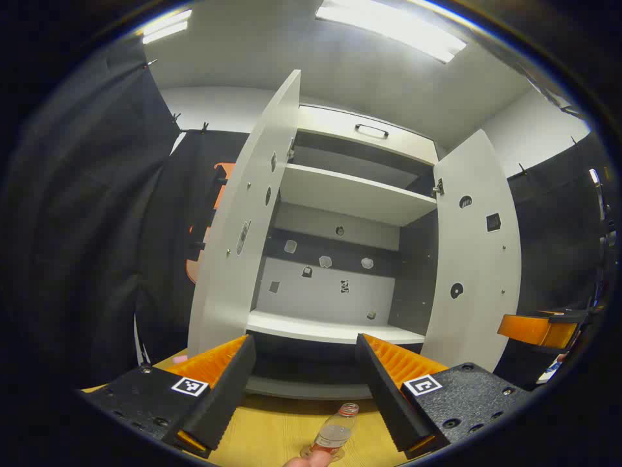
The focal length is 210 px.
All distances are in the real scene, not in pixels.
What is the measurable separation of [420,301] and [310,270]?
0.380 metres

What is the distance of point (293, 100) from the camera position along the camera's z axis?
37.1cm

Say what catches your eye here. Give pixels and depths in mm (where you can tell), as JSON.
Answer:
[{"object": "handle", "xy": [372, 131], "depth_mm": 576}, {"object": "white cabinet", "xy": [347, 194], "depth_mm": 616}, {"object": "small clear bottle", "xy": [336, 429]}]

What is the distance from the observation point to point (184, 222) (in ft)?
2.708

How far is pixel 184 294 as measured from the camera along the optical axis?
0.770 m

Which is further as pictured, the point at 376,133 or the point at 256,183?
the point at 376,133

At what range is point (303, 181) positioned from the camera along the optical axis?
59.0cm

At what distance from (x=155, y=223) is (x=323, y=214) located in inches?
29.20

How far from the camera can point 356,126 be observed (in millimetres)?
571

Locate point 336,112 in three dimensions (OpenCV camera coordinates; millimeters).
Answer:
(89, -465, 588)

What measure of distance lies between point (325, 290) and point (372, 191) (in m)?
0.402

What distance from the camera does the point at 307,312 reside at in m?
0.669

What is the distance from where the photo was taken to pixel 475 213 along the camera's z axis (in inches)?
14.52

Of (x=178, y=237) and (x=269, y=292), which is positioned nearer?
(x=269, y=292)

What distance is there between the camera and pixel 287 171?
547mm

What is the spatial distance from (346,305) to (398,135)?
2.270 ft

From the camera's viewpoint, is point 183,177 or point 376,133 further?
point 183,177

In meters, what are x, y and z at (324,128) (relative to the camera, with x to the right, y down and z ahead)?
(0.044, -0.366, 0.562)
